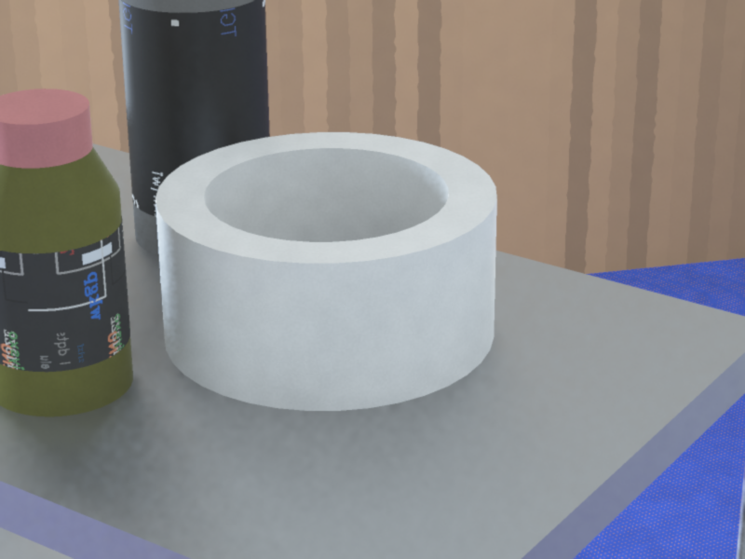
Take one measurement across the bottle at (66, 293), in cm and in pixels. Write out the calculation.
True size ≈ 9.5 cm
Endpoints: (66, 90), (66, 415)
Size in pixels = 415 - 90 = 325 px
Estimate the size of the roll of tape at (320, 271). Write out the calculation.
True size ≈ 10.2 cm
Endpoints: (160, 271), (494, 271)
Size in pixels = 494 - 160 = 334 px
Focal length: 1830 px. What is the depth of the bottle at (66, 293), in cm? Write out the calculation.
Depth = focal length * true size / size in pixels = 1830 * 9.5 / 325 = 53.5 cm
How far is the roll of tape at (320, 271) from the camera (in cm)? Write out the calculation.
Depth = focal length * true size / size in pixels = 1830 * 10.2 / 334 = 55.9 cm
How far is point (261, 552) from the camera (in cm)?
47.4
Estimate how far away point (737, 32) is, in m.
4.06
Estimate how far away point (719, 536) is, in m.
3.24
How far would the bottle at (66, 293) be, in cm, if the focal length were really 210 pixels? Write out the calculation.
Depth = focal length * true size / size in pixels = 210 * 9.5 / 325 = 6.1 cm
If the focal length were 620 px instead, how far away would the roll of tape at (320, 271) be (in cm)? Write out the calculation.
Depth = focal length * true size / size in pixels = 620 * 10.2 / 334 = 18.9 cm
